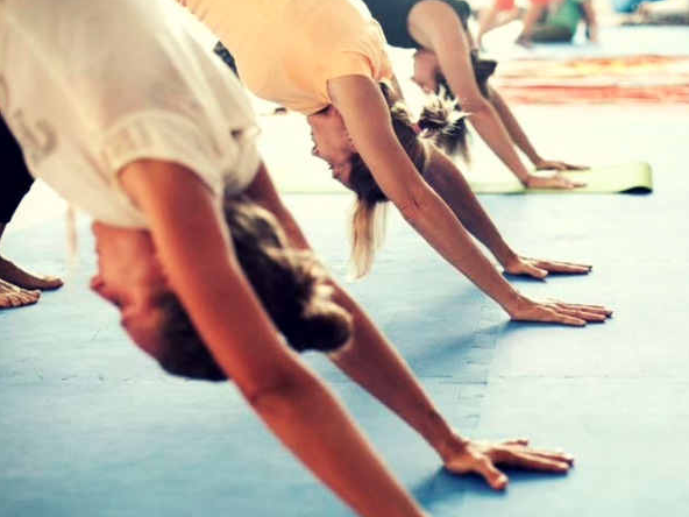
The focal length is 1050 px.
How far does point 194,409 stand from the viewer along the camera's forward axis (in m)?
2.51

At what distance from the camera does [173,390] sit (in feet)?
8.60

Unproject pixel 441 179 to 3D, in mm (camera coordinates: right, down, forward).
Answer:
(299, -242, 3244)

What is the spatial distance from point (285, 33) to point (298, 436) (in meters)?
1.63

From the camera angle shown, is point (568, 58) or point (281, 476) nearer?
point (281, 476)

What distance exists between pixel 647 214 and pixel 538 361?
142cm

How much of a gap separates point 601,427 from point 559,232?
5.09ft

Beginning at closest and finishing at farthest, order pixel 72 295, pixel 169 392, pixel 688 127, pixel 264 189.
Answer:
pixel 264 189 → pixel 169 392 → pixel 72 295 → pixel 688 127

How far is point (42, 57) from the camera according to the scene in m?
1.43

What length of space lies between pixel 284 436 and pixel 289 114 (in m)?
5.24

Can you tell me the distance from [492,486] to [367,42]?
1.28 meters

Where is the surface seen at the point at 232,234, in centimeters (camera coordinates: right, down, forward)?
(-15, -3, 145)

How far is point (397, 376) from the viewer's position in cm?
192

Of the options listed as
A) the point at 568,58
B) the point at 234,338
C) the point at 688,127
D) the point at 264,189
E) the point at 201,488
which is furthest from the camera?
the point at 568,58

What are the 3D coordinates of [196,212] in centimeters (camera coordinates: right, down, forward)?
(-18, -6, 129)

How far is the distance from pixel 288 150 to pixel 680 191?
2.06 meters

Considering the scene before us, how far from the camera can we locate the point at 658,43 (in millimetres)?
8335

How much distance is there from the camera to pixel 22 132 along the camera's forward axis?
1475 millimetres

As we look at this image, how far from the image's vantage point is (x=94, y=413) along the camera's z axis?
2.50 meters

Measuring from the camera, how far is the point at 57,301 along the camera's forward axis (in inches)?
132

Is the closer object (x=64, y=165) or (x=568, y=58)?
(x=64, y=165)

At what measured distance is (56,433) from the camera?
241 centimetres

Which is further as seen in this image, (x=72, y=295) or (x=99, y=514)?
(x=72, y=295)
